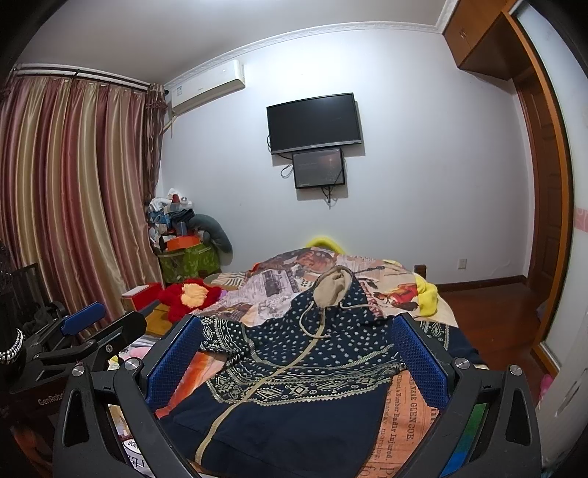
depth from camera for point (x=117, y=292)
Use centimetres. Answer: 143.4 cm
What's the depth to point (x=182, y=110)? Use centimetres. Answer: 191.8 cm
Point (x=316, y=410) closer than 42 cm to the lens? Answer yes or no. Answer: yes
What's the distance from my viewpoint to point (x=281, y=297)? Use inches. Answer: 32.3 in
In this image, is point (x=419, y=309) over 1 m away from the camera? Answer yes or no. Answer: no
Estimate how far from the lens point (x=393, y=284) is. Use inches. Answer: 30.7 in
